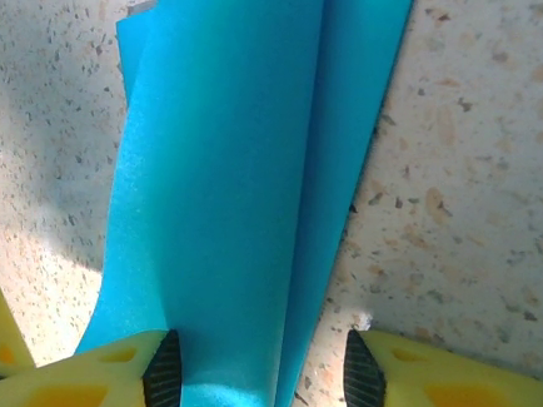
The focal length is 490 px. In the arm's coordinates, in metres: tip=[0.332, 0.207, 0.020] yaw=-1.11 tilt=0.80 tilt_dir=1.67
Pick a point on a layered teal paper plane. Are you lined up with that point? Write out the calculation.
Layered teal paper plane: pixel (258, 64)
Where the gripper would land if lowered vertically: (279, 345)
Error right in the picture ≈ 0.001 m
Error up in the picture ≈ 0.053 m
Picture right, in the arm's axes = (cos(yaw), sin(yaw)) = (cos(-1.11), sin(-1.11)) = (0.445, -0.896)
Picture up, in the arm's axes = (-sin(yaw), cos(yaw)) = (0.896, 0.445)
Move = error right × picture right + error up × picture up = 0.001 × (0.445, -0.896) + 0.053 × (0.896, 0.445) = (0.048, 0.023) m
New position = tip + move = (0.332, 0.207) + (0.048, 0.023) = (0.380, 0.230) m
Distance to move = √(0.048² + 0.023²) = 0.053 m
Lined up (within 0.02 m)? 0.053 ≥ 0.02, so no
